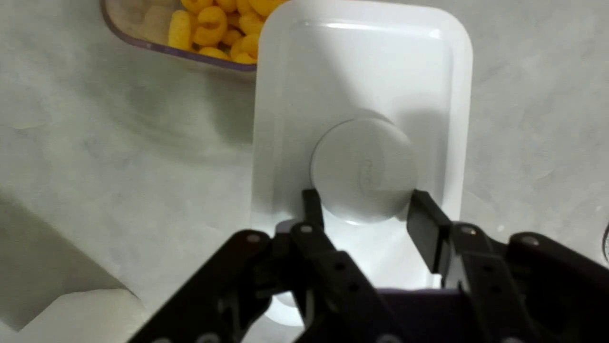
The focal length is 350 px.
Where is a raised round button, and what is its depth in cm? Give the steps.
Location: (363, 162)
Edges: (361, 117), (365, 222)
Span in pixels = √((365 − 361)² + (222 − 117)²) = 105 px
Physical span ≈ 5.2 cm
Distance from the camera = focal length × physical span / span in pixels = 350 × 5.2 / 105 = 17.3 cm
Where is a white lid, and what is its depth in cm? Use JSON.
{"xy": [376, 66], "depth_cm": 17.8}
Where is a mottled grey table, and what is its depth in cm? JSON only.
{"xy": [537, 124], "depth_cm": 38.5}
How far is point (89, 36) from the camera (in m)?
0.33
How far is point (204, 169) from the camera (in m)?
0.36
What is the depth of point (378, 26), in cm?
17.7
